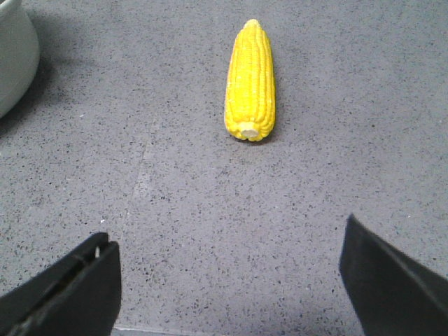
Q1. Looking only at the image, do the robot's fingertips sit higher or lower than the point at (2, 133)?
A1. Lower

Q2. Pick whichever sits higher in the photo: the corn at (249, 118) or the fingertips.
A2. The corn at (249, 118)

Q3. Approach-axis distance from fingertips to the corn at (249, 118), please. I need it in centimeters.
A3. Approx. 22.5cm

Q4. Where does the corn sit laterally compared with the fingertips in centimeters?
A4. Right 2.2cm

